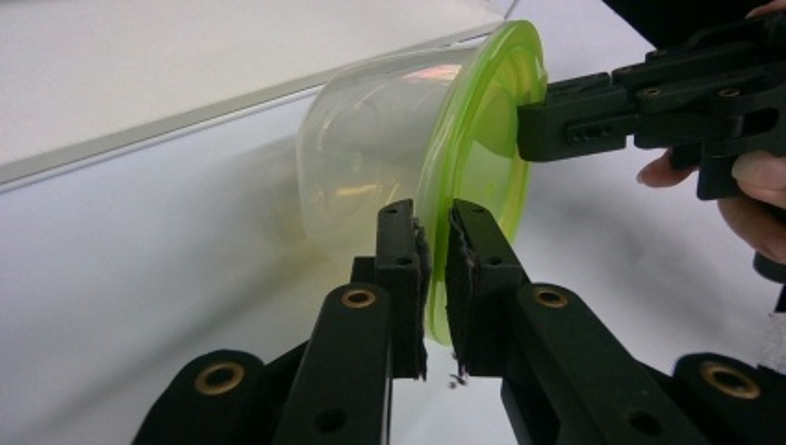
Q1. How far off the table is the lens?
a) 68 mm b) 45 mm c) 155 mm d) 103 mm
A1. c

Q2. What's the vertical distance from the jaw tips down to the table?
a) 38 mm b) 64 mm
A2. b

